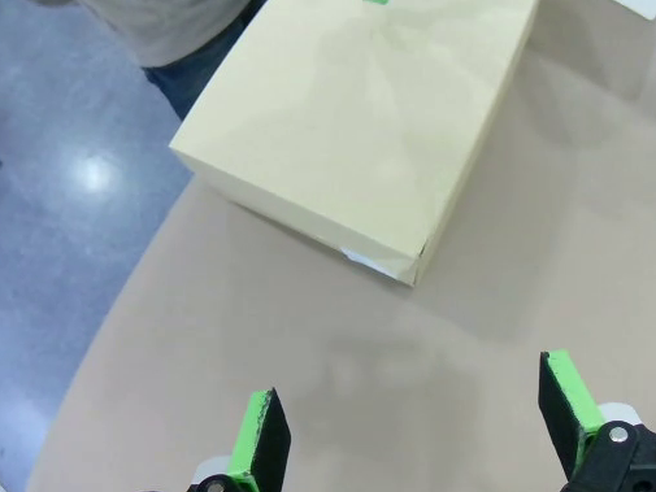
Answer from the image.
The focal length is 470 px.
Depth to the surface at (x=146, y=144), please.
=> 161.9cm.
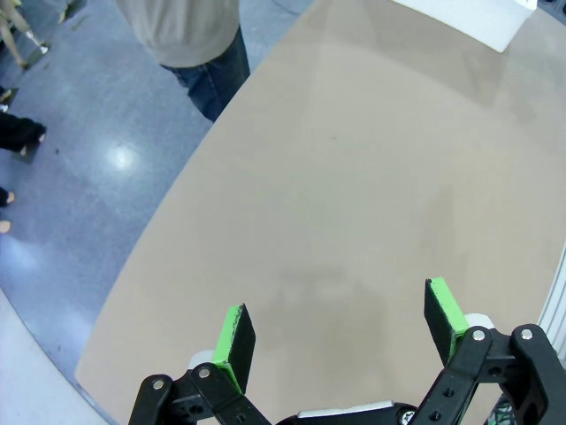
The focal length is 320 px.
Depth to the surface at (x=53, y=138), please.
=> 175.1cm.
